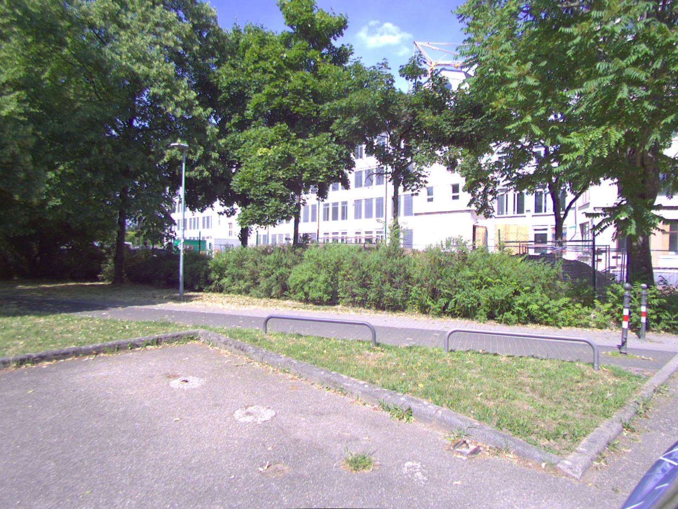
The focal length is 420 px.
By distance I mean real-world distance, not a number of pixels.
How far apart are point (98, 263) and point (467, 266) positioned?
1591 cm

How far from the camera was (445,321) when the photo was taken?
9.51 meters

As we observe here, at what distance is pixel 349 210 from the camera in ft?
193

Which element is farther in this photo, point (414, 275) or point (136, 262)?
point (136, 262)

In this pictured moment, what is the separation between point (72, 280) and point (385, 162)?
15.0 metres

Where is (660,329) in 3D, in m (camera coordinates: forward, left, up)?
(8.73, -6.61, -1.48)

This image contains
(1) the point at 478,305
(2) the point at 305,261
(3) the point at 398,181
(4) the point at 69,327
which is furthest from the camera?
(2) the point at 305,261

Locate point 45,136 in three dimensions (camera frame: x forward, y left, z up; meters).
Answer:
(12.44, 8.78, 3.39)

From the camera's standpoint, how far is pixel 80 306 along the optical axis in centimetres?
1067

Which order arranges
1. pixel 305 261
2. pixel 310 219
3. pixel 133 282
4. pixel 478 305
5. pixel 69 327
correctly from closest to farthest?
pixel 69 327
pixel 478 305
pixel 305 261
pixel 133 282
pixel 310 219

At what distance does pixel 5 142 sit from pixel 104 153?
3772mm

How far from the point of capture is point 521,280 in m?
9.71

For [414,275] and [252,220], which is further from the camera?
[252,220]

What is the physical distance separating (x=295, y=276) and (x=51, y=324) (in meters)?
5.90

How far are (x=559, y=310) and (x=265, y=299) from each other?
7.77 meters

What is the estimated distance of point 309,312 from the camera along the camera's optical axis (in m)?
10.5

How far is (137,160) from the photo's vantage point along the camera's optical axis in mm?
13947

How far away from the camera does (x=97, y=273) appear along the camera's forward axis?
18.9 meters

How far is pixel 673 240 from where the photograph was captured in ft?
117

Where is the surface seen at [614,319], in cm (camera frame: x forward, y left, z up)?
(929, -604, -137)

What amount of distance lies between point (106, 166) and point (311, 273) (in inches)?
296

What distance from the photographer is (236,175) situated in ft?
44.0

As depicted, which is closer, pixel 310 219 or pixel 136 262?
pixel 136 262
